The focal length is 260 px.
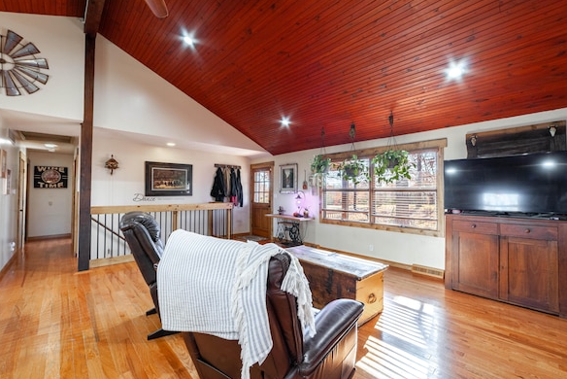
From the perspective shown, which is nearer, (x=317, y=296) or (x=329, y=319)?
(x=329, y=319)

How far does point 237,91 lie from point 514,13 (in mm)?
3603

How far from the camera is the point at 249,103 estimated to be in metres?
4.72

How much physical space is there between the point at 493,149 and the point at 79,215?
6.10m

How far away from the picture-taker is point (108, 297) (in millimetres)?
3137

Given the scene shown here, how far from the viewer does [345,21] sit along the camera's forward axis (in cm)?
271

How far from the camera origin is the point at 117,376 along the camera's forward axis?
71.8 inches

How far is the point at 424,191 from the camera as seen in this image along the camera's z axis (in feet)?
13.8

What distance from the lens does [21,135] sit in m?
5.17

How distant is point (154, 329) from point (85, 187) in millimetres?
2791

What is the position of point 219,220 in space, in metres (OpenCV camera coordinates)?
(-1.65, 0.78, 6.64)

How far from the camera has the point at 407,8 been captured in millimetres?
2407

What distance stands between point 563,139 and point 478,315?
2.28 meters

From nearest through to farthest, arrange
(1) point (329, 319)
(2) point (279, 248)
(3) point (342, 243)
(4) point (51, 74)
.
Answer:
(2) point (279, 248) < (1) point (329, 319) < (4) point (51, 74) < (3) point (342, 243)

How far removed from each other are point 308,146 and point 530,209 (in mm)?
3837

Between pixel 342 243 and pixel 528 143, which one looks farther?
pixel 342 243

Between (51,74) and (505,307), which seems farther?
(51,74)

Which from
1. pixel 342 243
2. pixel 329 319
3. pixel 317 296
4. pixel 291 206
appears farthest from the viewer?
pixel 291 206

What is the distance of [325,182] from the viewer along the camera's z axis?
18.2ft

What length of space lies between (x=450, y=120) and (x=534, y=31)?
4.95ft

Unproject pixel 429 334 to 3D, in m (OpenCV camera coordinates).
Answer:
(1.37, 1.35, 2.43)

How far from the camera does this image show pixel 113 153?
507 cm

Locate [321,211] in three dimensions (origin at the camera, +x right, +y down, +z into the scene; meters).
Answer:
(0.85, 0.48, 5.73)
